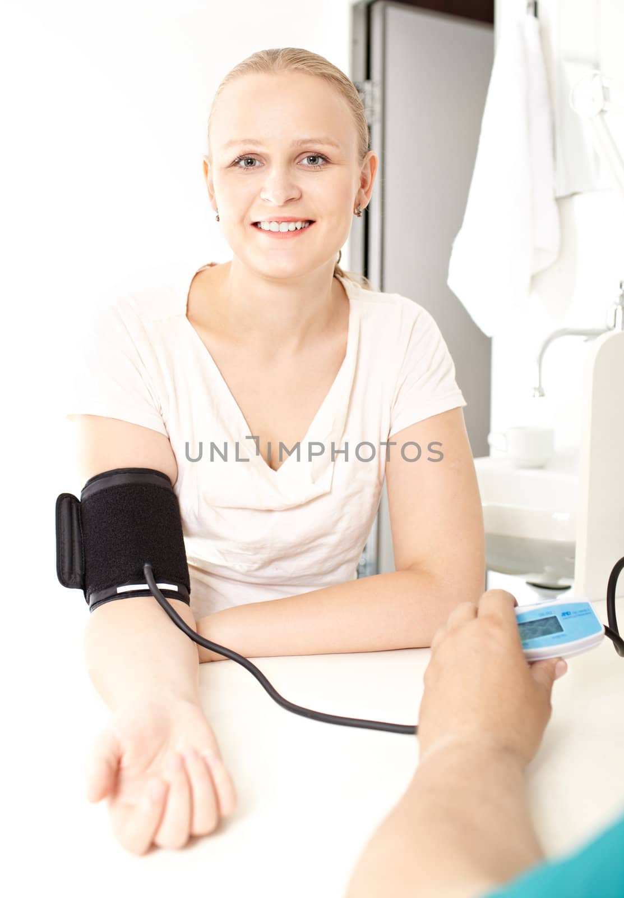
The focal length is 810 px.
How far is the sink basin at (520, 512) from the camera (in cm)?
161.5
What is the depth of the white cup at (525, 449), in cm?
178.9
